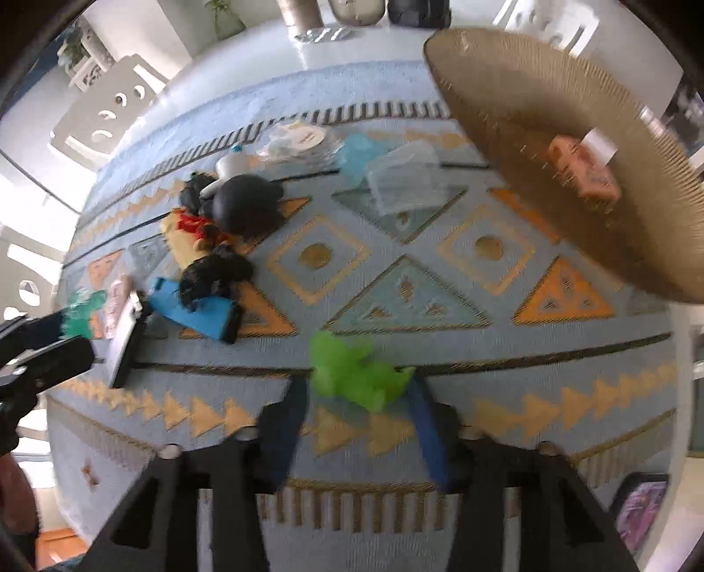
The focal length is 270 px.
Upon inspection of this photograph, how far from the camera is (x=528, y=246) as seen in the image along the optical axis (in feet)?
0.441

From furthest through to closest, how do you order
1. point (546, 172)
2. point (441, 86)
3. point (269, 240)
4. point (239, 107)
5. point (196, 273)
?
point (239, 107), point (269, 240), point (196, 273), point (441, 86), point (546, 172)

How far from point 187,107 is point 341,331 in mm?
387

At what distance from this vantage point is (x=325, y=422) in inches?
4.99

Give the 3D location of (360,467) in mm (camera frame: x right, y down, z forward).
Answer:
(2, 77, 118)

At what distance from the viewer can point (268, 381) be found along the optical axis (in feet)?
0.446

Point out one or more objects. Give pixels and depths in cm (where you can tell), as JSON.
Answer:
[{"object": "phone", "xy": [638, 511]}, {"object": "pink box", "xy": [581, 172]}, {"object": "wide woven basket", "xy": [528, 132], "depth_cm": 15.6}]

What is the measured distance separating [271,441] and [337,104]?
0.251 m

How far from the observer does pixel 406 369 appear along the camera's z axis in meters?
0.124

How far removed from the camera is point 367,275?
14.3 centimetres

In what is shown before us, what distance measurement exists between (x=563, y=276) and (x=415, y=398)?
118mm

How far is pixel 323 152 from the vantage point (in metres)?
0.157

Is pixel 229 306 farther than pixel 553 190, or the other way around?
pixel 229 306

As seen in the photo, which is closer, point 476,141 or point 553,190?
point 553,190

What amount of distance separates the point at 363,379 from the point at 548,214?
0.366 ft

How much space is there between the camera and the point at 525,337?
4.81 inches

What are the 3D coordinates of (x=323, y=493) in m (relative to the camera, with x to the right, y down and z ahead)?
(-0.017, 0.094, 0.116)

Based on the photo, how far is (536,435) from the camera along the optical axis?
0.354ft
